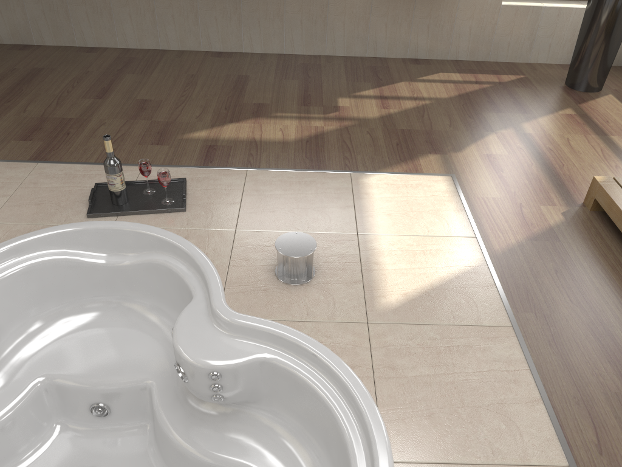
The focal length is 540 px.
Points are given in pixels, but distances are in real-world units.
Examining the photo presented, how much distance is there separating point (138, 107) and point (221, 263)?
1.54 metres

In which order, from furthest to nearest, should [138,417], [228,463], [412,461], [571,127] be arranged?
[571,127]
[138,417]
[228,463]
[412,461]

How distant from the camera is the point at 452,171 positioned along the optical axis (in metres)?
2.66

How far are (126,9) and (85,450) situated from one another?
117 inches

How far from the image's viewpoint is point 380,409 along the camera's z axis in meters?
1.54

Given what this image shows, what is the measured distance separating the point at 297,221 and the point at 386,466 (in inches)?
44.4

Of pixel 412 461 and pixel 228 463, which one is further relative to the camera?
pixel 228 463

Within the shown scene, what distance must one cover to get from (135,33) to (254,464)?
3222mm

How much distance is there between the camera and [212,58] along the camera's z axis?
384cm

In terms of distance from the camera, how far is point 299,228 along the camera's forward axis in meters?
2.23

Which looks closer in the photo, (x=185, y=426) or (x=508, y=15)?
(x=185, y=426)

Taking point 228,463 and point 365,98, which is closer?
point 228,463

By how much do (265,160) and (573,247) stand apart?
56.8 inches

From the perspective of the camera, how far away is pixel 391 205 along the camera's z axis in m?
2.39

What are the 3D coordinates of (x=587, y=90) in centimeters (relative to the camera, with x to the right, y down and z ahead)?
(182, -95, 356)

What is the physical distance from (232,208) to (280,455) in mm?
1022

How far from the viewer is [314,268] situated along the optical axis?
6.62 ft

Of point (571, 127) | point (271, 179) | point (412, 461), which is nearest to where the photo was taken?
point (412, 461)

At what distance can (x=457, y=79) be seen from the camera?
3.67 metres

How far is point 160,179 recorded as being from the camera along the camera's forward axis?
7.35 ft

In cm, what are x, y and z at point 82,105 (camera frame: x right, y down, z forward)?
(-132, -74, 312)

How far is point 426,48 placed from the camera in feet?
12.9

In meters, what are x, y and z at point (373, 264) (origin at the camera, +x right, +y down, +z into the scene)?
(0.24, 0.12, 2.06)
